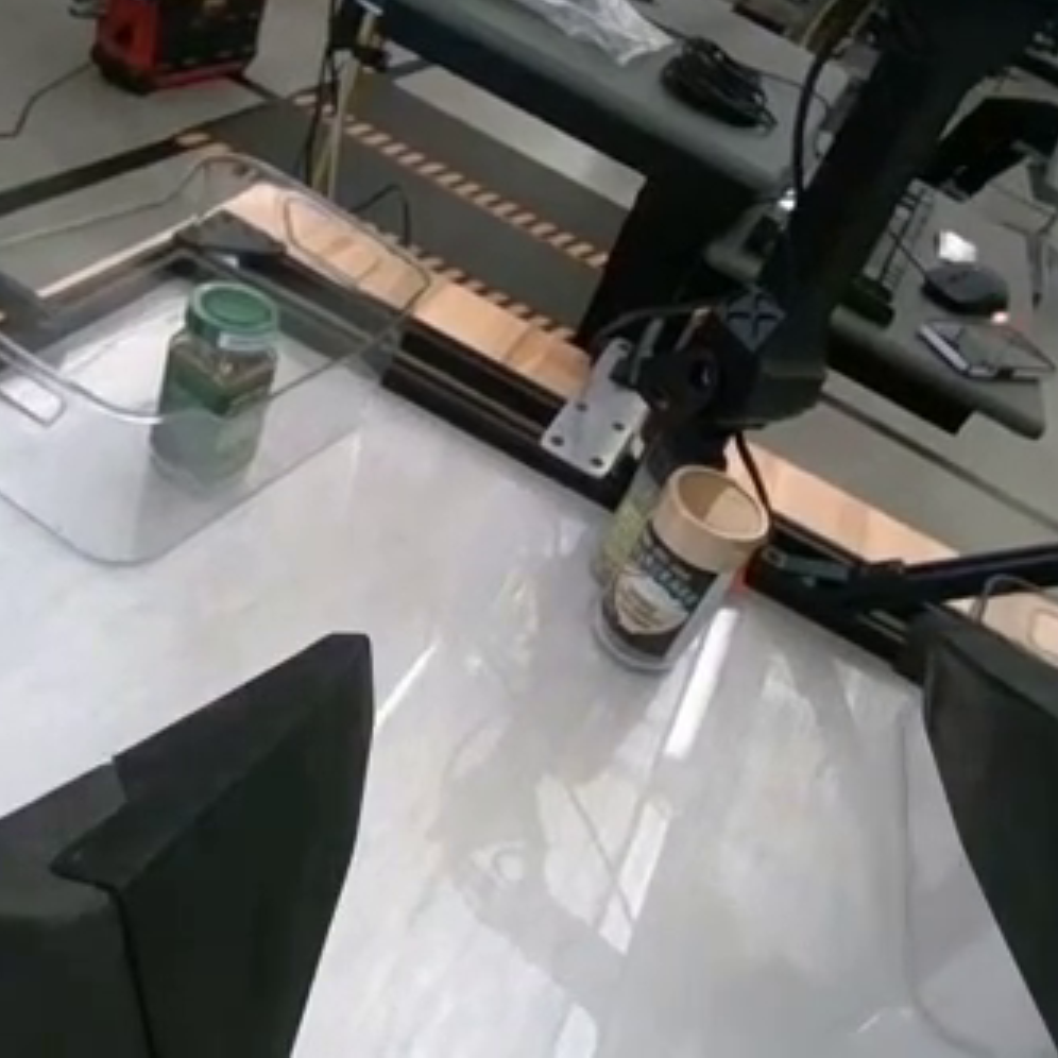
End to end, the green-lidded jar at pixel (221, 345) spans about 4.0 inches.
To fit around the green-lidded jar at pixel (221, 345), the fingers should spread 2.1 inches.
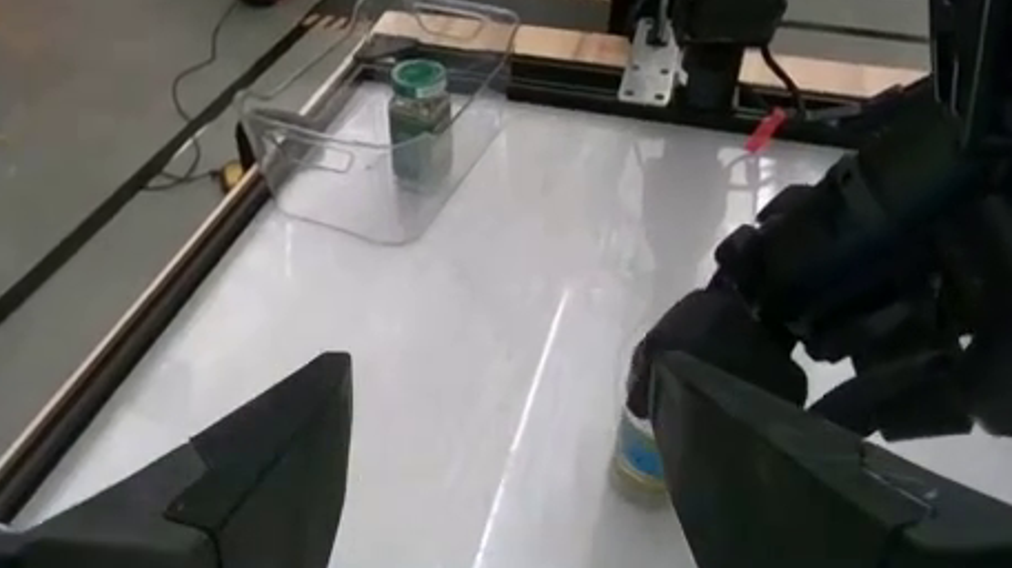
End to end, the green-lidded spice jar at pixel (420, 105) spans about 4.2 inches.
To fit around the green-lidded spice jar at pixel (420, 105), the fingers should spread 1.9 inches.
